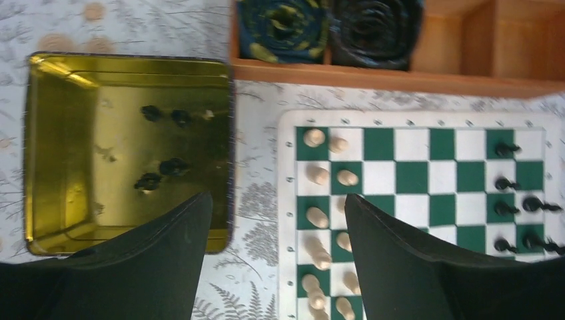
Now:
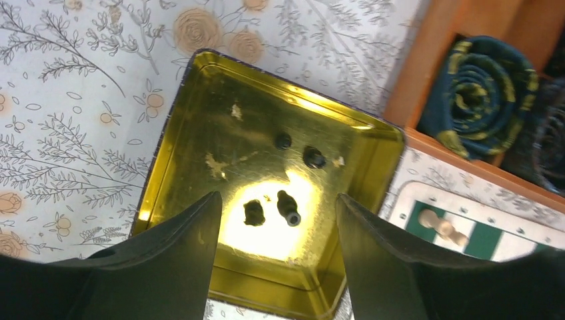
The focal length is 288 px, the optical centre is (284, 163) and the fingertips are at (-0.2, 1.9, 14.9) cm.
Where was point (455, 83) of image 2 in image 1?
[259, 10]
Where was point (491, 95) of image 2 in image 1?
[301, 9]
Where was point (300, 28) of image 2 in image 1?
[137, 20]
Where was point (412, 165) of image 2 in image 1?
[280, 98]
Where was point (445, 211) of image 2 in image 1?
[327, 127]
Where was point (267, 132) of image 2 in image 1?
[136, 110]
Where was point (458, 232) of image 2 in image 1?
[349, 142]
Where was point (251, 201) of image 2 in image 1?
[145, 171]
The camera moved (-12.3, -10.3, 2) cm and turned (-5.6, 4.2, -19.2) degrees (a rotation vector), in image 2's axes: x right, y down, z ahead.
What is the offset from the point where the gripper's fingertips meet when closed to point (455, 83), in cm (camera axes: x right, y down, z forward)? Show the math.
In image 1: (259, 10)
Lens distortion: small
Without the rotation = (259, 10) rotated by (5.6, -4.2, 19.2) degrees = (296, -31)
Disparity in x = 296 - 455 = -159 px
Pixels from centre = 296 - 284 = 12 px
Depth = (focal length × move right - pixels from centre × move ahead) / disparity = (288 × (-12.3) - 12 × 2) / (-159) = (-3542.4 - 24) / (-159) = -3566.4 / (-159) = 22.4 cm
Right of the camera ≈ 13.5 cm
Down from the camera ≈ -6.3 cm
Offset = (right, down, depth) - fingertips = (13.5, -6.3, 22.4) - (-0.2, 1.9, 14.9) = (13.7, -8.2, 7.5) cm
Between the fingers? no
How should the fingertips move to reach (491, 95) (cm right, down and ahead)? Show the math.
In image 1: (301, 9)
Lens distortion: small
Without the rotation = (301, 9) rotated by (5.6, -4.2, 19.2) degrees = (338, -16)
Disparity in x = 338 - 491 = -153 px
Pixels from centre = 338 - 284 = 54 px
Depth = (focal length × move right - pixels from centre × move ahead) / disparity = (288 × (-12.3) - 54 × 2) / (-153) = (-3542.4 - 108) / (-153) = -3650.4 / (-153) = 23.9 cm
Right of the camera ≈ 17.5 cm
Down from the camera ≈ -5.8 cm
Offset = (right, down, depth) - fingertips = (17.5, -5.8, 23.9) - (-0.2, 1.9, 14.9) = (17.7, -7.7, 9.0) cm
Between the fingers? no
